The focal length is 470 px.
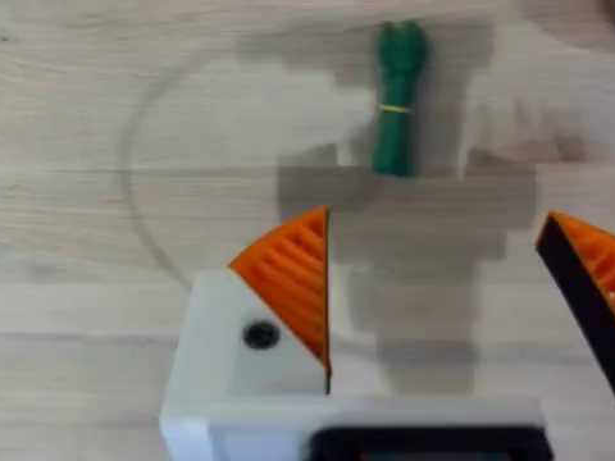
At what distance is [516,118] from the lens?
0.33 m

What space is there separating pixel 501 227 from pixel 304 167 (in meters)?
0.15

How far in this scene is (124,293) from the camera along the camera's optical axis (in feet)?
1.22

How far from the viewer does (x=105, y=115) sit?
359mm

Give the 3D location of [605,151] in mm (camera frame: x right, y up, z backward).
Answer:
(211, 56, -325)

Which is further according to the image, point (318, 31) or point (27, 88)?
point (27, 88)

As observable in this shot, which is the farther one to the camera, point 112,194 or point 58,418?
point 58,418

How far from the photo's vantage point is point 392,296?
0.35 meters

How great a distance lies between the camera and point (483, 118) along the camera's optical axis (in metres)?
0.33

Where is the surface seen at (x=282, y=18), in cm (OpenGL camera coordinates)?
(-1.8, 15.2, -33.7)

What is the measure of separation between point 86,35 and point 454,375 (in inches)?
14.97

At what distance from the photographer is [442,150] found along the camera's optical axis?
1.103 feet

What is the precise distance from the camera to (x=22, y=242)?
375mm

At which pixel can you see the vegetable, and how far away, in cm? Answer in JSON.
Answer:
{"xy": [399, 95], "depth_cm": 30.6}

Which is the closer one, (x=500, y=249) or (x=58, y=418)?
(x=500, y=249)

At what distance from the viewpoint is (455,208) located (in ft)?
1.12

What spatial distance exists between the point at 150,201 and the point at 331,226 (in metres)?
0.14

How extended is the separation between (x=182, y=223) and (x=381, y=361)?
0.614 feet
